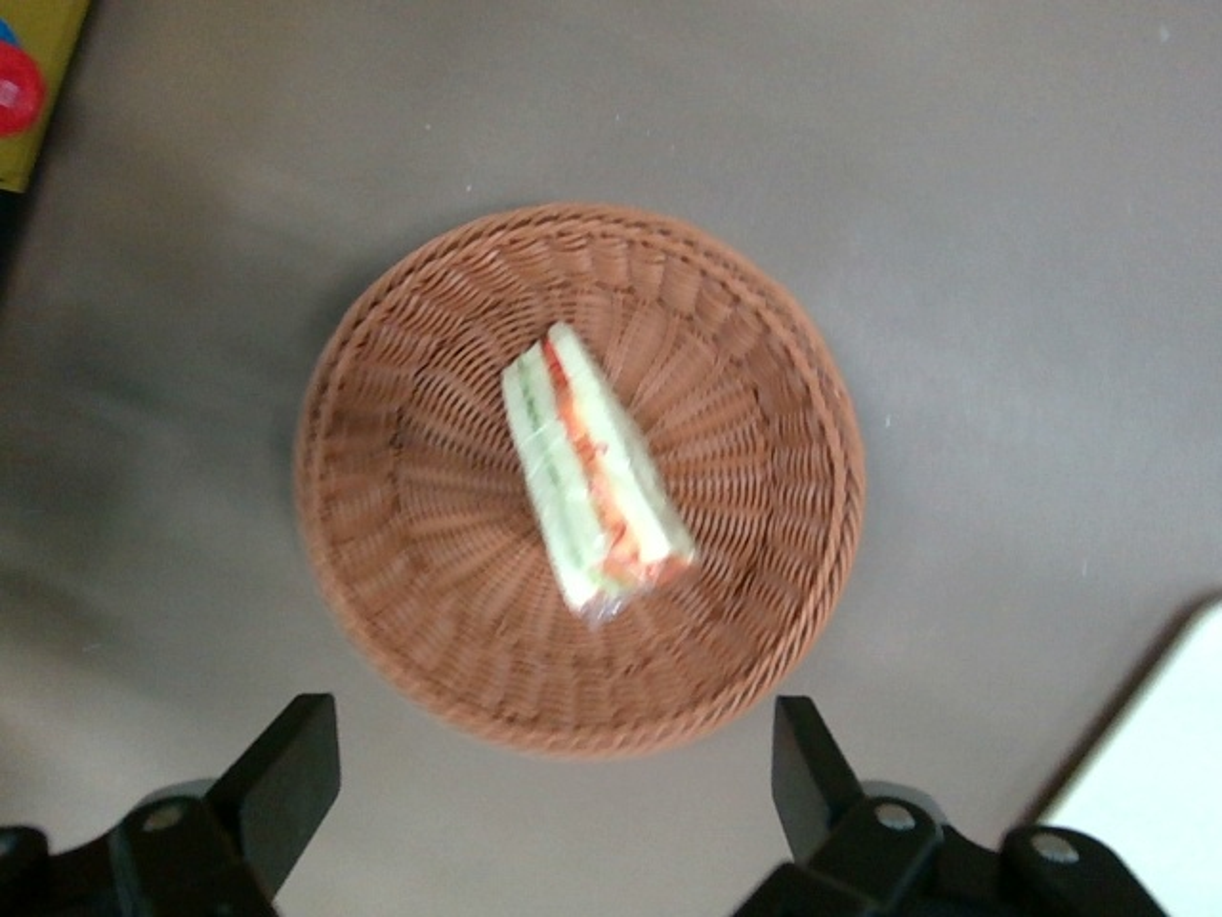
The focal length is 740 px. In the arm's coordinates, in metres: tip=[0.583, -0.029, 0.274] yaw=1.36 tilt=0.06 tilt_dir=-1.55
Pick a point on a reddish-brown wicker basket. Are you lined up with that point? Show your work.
Reddish-brown wicker basket: pixel (417, 524)
Going straight down, the gripper lands at: (605, 528)
Gap right in the picture ≈ -0.117 m
Gap up in the picture ≈ -0.028 m
Picture right, in the arm's axes = (cos(yaw), sin(yaw)) = (cos(1.36), sin(1.36)) = (0.209, 0.978)
Picture up, in the arm's axes = (-sin(yaw), cos(yaw)) = (-0.978, 0.209)
Move = gap right * picture right + gap up * picture up = -0.117 * (0.209, 0.978) + (-0.028) * (-0.978, 0.209) = (0.003, -0.120) m
Goal = tip + move = (0.583, -0.029) + (0.003, -0.120) = (0.586, -0.149) m
Distance to move = sqrt(0.003^2 + (-0.120)^2) = 0.120 m
Lined up (within 0.02 m)? 0.120 >= 0.02, so no
